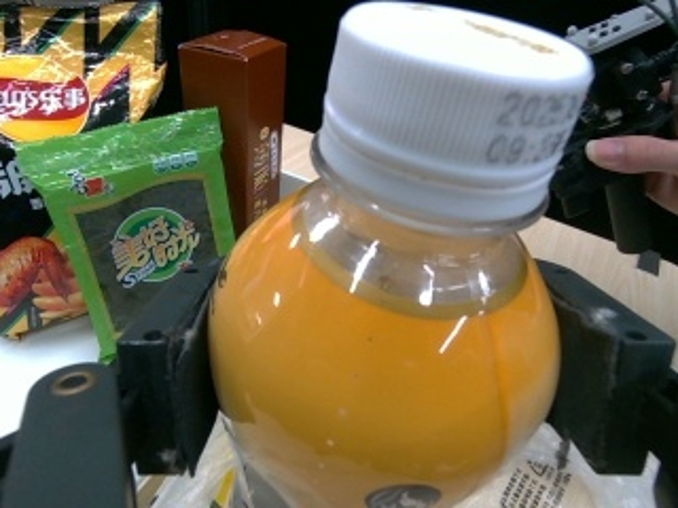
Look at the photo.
[request] Determine whether the white cap @ (x=454, y=100) is located at a distance greater than 8 cm from the camera.
(a) No (b) Yes
[reply] a
[request] Determine whether the spot at pixel (x=162, y=200) is located at a distance greater than 13 cm from the camera.
(a) No (b) Yes
[reply] b
[request] Determine whether the spot at pixel (x=143, y=278) is located at a distance greater than 50 cm from the camera.
(a) No (b) Yes
[reply] a
[request] Determine whether the spot at pixel (x=327, y=159) is located at a distance greater than 11 cm from the camera.
(a) No (b) Yes
[reply] a
